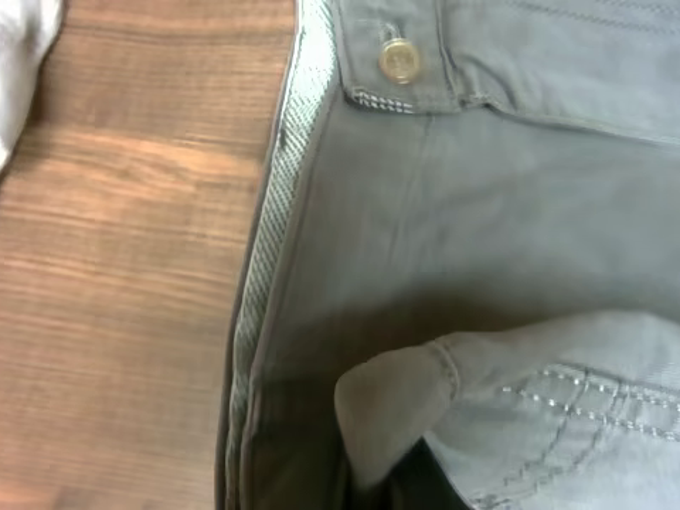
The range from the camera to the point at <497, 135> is 0.188 m.
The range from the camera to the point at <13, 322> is 0.200 m.
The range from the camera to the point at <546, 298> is 0.192 m.
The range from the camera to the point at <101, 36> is 0.179 m.
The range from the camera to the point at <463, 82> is 0.184 m.
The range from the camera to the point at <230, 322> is 0.193 m.
